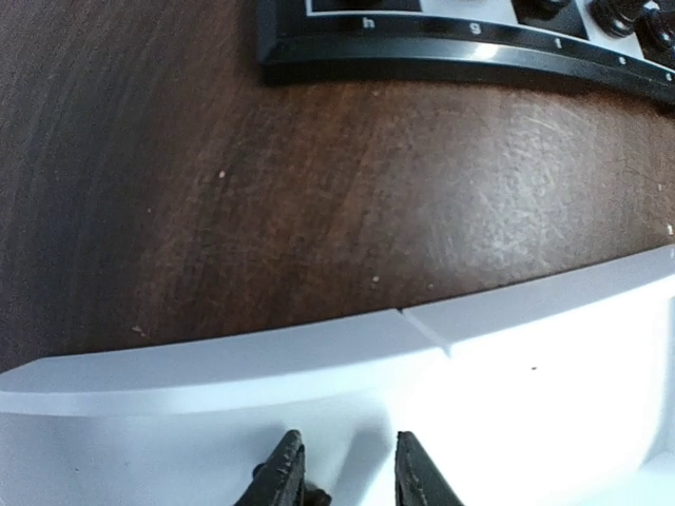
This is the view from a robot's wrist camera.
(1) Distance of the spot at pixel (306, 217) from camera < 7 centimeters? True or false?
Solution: false
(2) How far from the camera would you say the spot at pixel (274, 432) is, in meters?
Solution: 0.097 meters
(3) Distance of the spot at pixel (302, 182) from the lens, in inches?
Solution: 3.9 inches
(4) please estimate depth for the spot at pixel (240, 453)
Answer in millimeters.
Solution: 96 millimeters
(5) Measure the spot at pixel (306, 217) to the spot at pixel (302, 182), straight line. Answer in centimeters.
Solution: 1.0 centimeters
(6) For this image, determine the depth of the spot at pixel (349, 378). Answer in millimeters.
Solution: 59 millimeters
